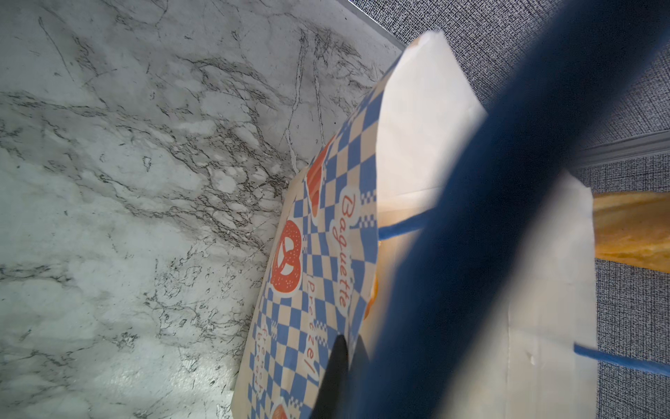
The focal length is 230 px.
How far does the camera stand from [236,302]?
300mm

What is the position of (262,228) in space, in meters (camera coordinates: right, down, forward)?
(-0.109, 0.019, 0.318)

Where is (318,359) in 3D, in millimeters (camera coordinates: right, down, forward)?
(-12, 69, 119)

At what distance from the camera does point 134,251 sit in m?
0.256

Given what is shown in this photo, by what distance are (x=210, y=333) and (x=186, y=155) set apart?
0.670ft

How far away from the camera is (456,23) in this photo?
40.8 centimetres

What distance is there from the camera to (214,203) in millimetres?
293

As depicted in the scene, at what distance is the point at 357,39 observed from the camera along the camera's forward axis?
1.320 feet

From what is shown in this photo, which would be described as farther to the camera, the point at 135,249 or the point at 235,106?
the point at 235,106

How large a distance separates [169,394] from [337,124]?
0.394 m

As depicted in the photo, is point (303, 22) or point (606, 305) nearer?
point (303, 22)

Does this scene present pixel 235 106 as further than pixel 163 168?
Yes

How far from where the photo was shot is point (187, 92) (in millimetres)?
284

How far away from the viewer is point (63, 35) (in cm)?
23.7

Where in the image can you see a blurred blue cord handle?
[471, 217]

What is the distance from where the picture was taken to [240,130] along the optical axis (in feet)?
1.015

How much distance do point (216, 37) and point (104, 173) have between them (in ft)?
0.662

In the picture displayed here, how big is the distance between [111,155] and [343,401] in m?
0.329
